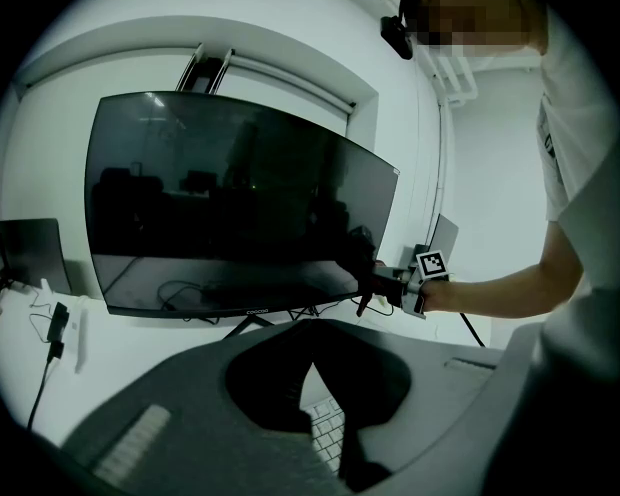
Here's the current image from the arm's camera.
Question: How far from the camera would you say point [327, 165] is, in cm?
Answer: That's 24.7 centimeters.

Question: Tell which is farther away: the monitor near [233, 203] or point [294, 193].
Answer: Point [294, 193] sits farther back.

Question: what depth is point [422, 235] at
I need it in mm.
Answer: That's 1190 millimeters.

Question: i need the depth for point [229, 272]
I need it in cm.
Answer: It's about 23.1 centimeters away.

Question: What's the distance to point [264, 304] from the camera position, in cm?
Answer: Around 28.3 centimeters.

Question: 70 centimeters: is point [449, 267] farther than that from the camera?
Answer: yes

